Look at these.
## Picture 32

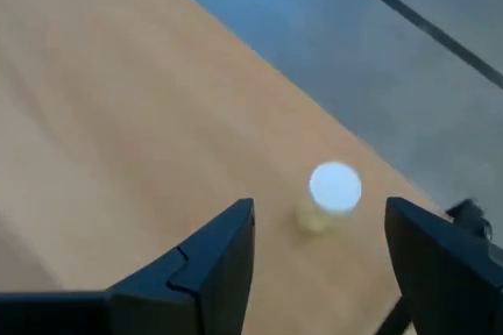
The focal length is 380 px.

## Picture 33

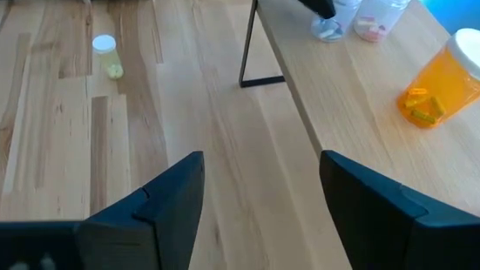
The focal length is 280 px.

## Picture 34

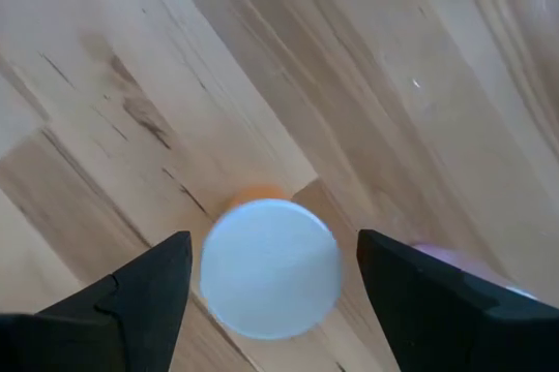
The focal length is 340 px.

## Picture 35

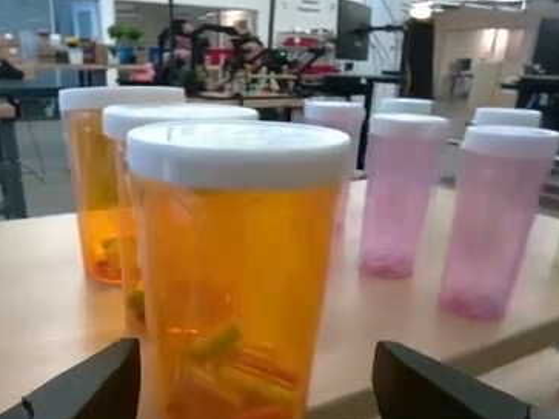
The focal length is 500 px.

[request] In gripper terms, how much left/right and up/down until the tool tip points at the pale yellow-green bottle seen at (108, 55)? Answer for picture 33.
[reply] left: 177 mm, up: 2 mm
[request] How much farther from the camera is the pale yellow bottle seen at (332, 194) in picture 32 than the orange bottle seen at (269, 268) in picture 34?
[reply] 95 mm
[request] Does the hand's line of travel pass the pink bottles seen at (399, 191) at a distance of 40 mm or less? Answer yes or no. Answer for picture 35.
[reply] no
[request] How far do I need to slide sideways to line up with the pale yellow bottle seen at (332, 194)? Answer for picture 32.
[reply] right: 10 mm
